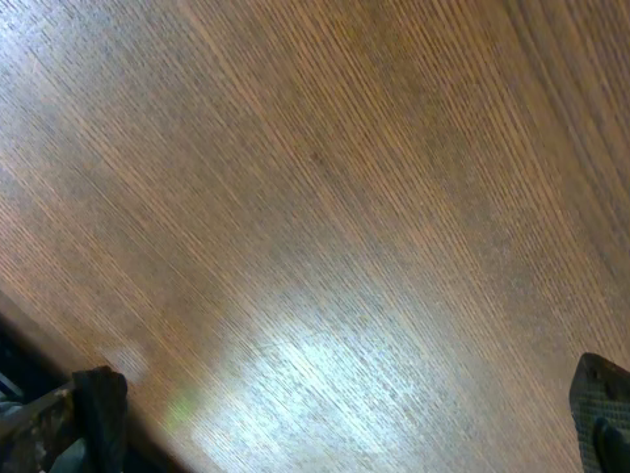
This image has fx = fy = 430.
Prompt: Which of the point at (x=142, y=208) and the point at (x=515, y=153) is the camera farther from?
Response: The point at (x=142, y=208).

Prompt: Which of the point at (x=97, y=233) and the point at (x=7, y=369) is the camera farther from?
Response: The point at (x=7, y=369).

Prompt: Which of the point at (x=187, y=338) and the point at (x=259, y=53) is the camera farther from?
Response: The point at (x=187, y=338).

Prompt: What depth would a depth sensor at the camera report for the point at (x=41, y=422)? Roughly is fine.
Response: 7 cm.

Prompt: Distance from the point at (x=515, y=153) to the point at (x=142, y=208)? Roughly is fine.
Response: 18 cm.

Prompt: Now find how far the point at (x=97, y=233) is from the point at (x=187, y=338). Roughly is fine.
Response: 8 cm.

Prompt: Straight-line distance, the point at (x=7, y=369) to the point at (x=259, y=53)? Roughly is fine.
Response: 25 cm.

